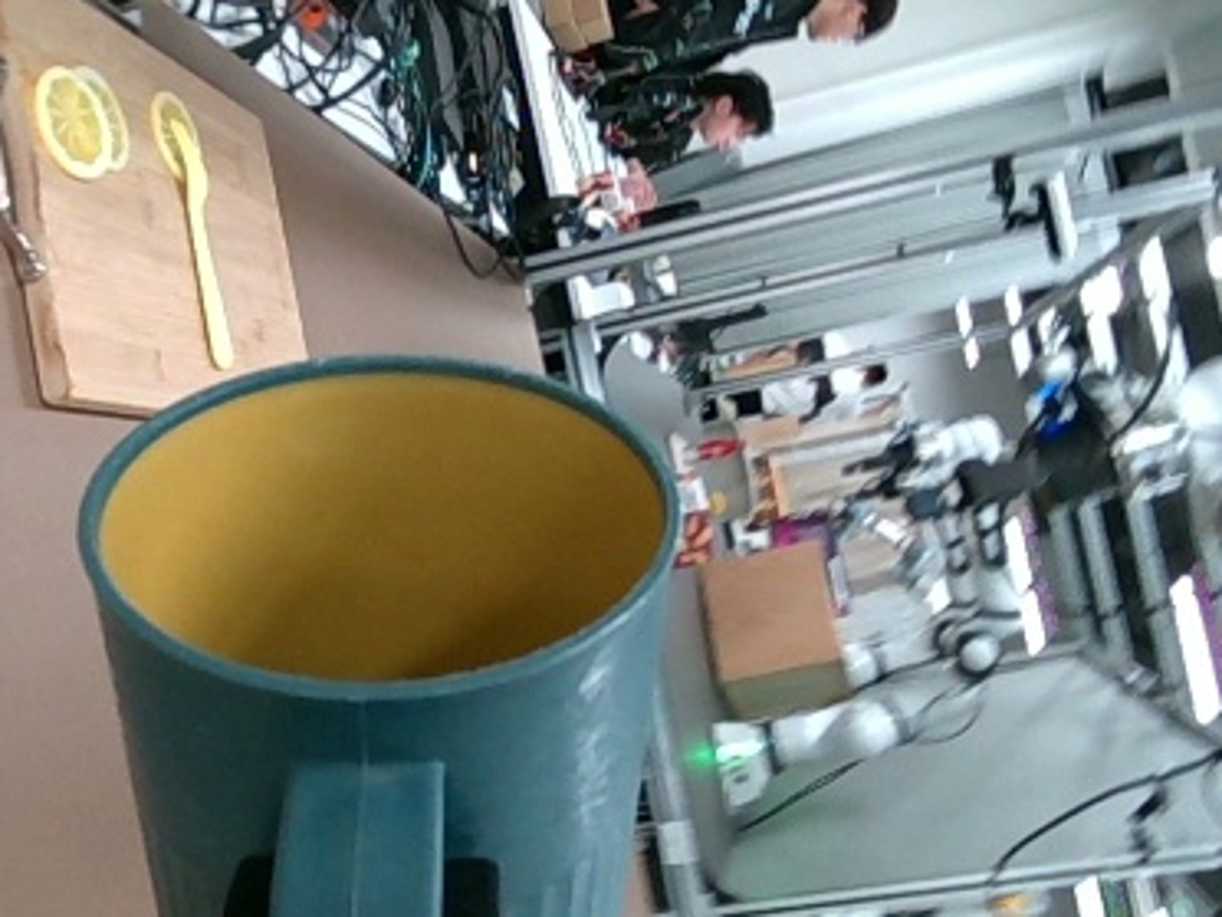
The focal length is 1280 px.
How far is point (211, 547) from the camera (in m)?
0.18
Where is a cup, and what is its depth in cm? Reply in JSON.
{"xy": [379, 573], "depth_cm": 19.8}
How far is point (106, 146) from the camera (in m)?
0.70
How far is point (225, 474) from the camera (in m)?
0.18
